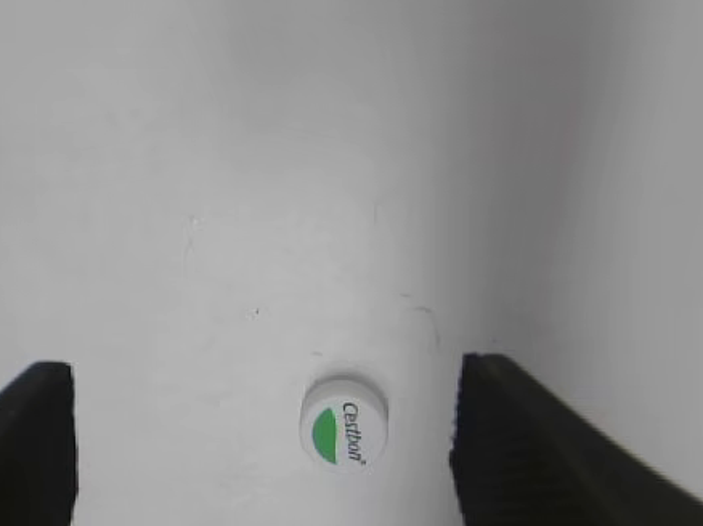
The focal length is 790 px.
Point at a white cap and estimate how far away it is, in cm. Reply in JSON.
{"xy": [344, 419], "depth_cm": 28.0}
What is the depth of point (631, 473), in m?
0.09
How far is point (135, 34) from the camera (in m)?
0.26
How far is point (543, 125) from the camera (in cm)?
25.8
